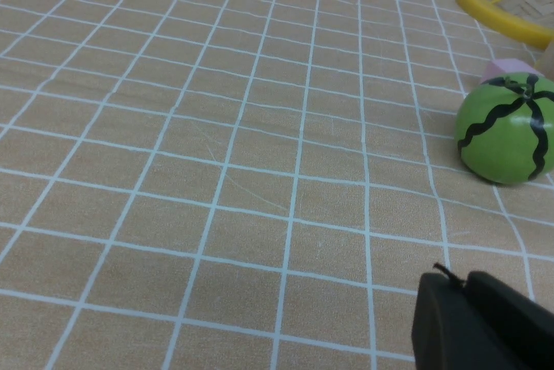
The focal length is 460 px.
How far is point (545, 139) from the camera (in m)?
0.302
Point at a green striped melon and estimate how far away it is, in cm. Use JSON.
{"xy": [515, 128], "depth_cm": 30.3}
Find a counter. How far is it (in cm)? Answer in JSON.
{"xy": [202, 180], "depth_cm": 30.3}
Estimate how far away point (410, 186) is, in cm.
32.9
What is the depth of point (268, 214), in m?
0.289
